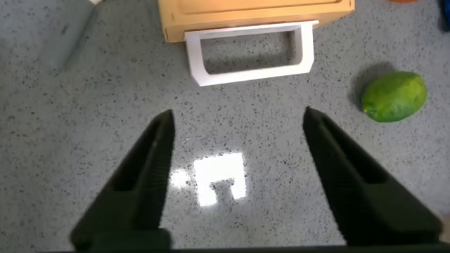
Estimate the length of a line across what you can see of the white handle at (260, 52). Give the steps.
Physical size ≈ 14.5 cm
Endpoints: (188, 59), (313, 47)
Size in pixels = sqrt((313 - 188)^2 + (59 - 47)^2) = 126 px
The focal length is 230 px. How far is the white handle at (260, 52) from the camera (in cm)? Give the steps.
Distance from the camera = focal length * physical size / size in pixels = 230 * 14.5 / 126 = 26.5 cm
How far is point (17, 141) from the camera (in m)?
0.259
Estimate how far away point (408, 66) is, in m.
0.343
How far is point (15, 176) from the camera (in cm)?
26.3
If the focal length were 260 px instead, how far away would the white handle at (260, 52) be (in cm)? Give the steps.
Distance from the camera = focal length * physical size / size in pixels = 260 * 14.5 / 126 = 29.9 cm
